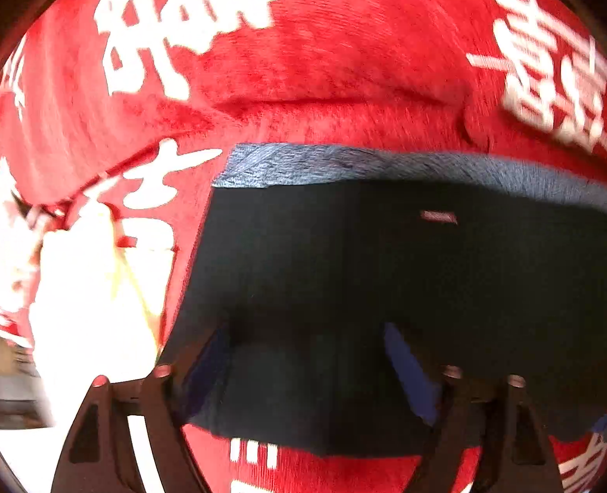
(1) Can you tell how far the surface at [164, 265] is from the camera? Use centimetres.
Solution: 16.5 cm.
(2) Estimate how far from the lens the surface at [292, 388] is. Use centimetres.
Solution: 10.6 cm.
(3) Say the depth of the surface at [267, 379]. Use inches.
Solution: 4.3 in.
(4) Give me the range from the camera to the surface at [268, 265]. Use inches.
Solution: 5.2 in.
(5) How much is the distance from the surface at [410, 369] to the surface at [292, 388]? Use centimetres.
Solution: 6.0 cm.
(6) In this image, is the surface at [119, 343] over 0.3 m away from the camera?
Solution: No.
